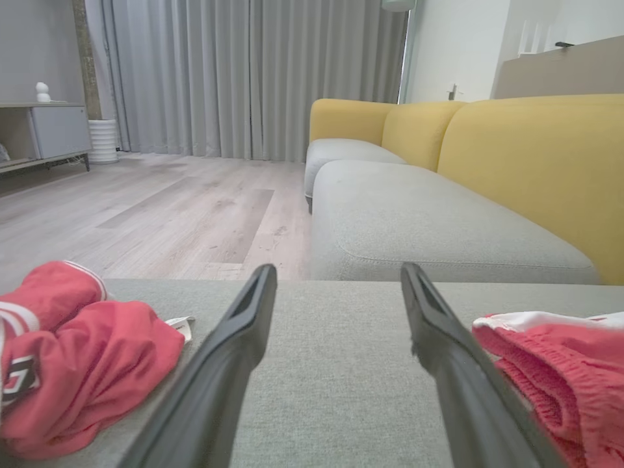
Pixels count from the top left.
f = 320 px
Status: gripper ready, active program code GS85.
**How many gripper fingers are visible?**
Two gripper fingers are visible.

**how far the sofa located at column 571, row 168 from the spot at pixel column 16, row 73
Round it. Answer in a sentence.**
The segment joining the sofa located at column 571, row 168 and the spot at pixel column 16, row 73 has a length of 321 cm.

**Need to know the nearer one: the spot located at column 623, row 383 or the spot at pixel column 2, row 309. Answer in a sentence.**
Of the two, the spot located at column 623, row 383 and the spot at pixel column 2, row 309, the one nearest the camera is the spot located at column 623, row 383.

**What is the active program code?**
GS85

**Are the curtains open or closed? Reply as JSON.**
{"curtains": "closed"}

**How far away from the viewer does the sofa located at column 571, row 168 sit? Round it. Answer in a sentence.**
From the lens, the sofa located at column 571, row 168 is about 73 cm away.

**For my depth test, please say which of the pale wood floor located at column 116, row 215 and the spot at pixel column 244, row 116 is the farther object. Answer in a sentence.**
Measured from the camera, the farther of the pale wood floor located at column 116, row 215 and the spot at pixel column 244, row 116 is the spot at pixel column 244, row 116.

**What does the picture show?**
A gripper is held over a grey surface with red and white garments on either side, in a living room with a yellow and grey sofa, a wood floor and grey curtains.

